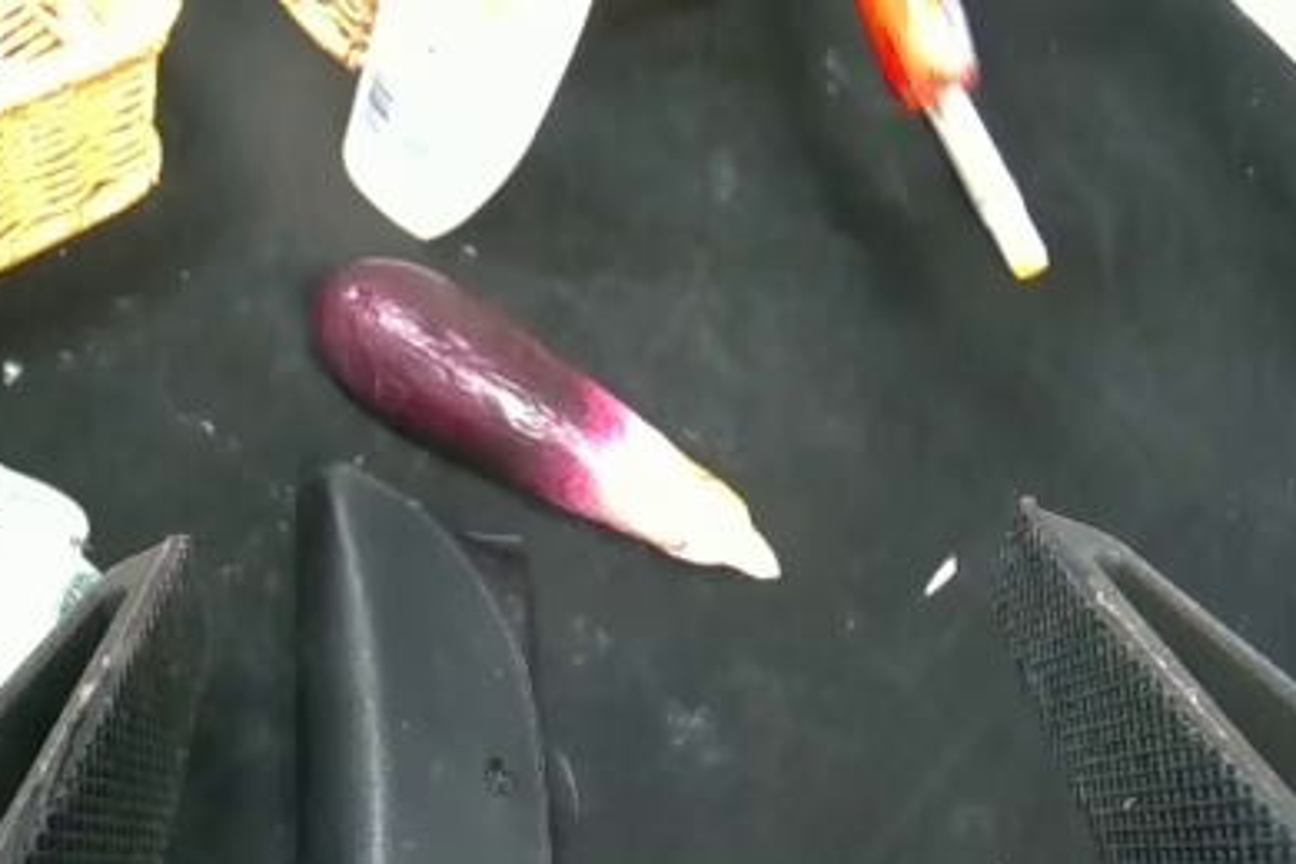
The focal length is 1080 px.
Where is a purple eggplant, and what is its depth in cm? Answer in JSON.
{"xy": [443, 367], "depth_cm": 32.2}
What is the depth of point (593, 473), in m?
0.331
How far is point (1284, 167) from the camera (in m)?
0.575
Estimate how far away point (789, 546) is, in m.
0.378
